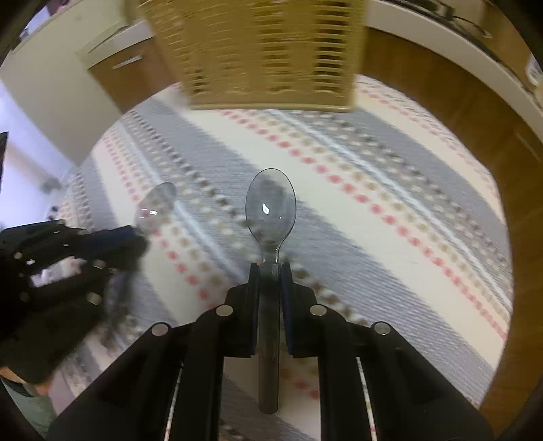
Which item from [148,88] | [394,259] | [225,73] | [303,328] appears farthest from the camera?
[148,88]

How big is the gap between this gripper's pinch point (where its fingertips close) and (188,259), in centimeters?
5.9

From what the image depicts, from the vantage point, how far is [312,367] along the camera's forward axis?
0.328 feet

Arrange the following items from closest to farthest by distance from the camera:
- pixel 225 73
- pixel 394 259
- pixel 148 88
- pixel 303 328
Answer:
pixel 303 328, pixel 394 259, pixel 225 73, pixel 148 88

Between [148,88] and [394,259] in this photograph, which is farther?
[148,88]

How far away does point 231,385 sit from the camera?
10.0 centimetres

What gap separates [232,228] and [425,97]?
1.244ft

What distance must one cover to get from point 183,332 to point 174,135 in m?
0.185

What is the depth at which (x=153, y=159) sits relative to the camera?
0.175m

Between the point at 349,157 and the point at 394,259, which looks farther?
the point at 349,157

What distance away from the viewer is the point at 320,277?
120 millimetres

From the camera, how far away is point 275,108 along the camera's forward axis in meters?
0.171

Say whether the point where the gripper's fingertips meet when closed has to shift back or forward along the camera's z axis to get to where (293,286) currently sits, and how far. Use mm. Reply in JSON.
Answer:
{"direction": "back", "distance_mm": 29}

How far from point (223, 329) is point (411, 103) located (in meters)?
0.262

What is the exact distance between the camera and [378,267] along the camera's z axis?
0.117m

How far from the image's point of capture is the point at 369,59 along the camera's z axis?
0.228 meters

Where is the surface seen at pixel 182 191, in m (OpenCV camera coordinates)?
(-0.071, -0.024, 0.156)

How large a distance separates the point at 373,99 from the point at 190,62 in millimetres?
181

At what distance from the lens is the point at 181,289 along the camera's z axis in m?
0.127

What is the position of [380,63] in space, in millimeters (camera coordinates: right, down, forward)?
(174, -248, 226)

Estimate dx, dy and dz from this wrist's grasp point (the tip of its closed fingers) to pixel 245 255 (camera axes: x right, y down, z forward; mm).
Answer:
(-17, -14, 2)

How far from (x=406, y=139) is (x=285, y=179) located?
11.9 cm

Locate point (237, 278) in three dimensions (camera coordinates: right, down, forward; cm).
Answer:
(-2.1, 3.6, 12.6)

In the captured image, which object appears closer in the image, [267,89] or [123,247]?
[123,247]

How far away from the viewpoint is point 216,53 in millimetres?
122

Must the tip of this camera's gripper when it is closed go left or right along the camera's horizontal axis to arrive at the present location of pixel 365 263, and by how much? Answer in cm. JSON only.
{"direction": "right", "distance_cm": 5.8}

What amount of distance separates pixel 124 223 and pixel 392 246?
214 millimetres
